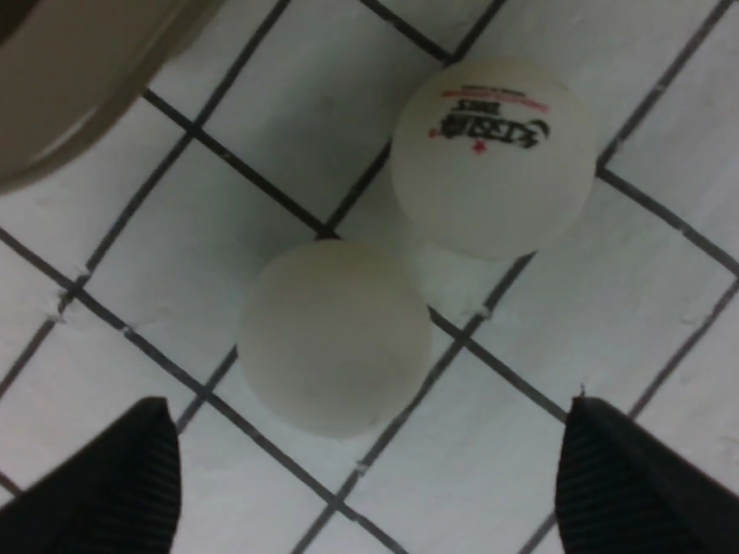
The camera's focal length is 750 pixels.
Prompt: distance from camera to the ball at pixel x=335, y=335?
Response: 138mm

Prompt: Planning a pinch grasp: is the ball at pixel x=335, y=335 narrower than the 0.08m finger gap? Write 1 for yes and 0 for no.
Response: 1

